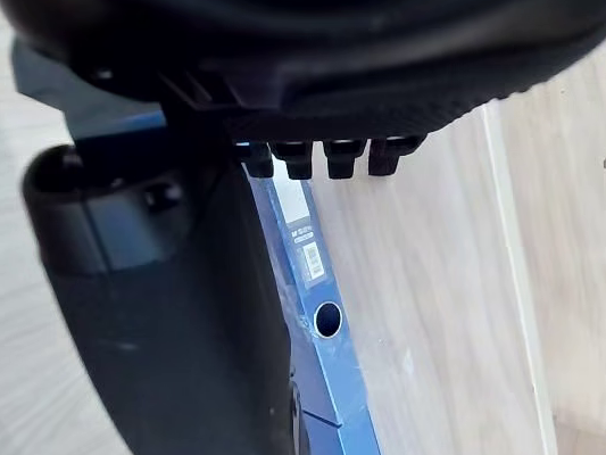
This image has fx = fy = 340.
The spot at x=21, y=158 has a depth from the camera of 318 mm.
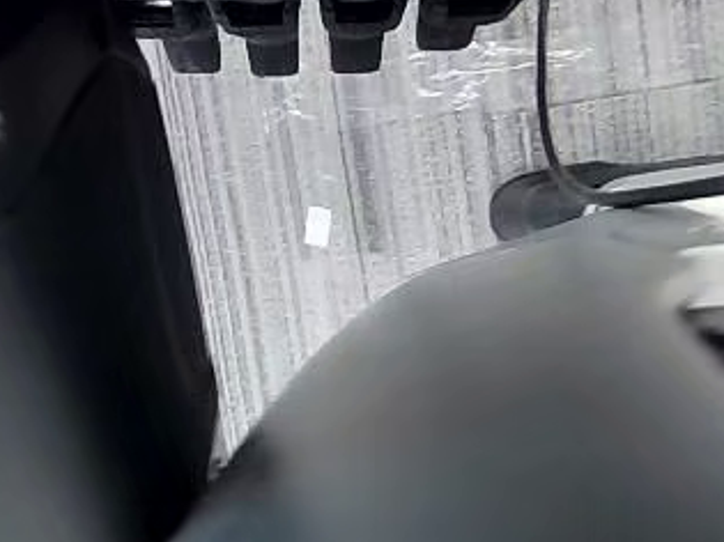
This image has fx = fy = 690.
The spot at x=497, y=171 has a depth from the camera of 621 mm.
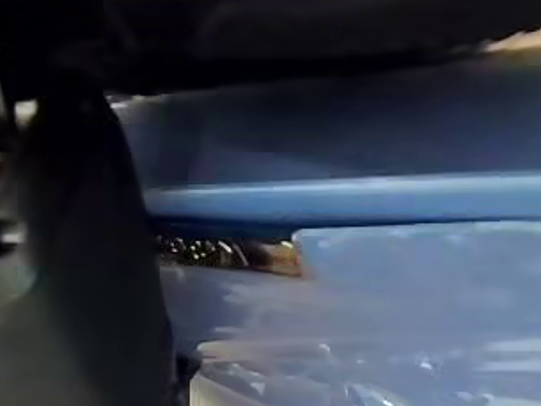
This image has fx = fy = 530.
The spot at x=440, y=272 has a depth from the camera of 74 mm.
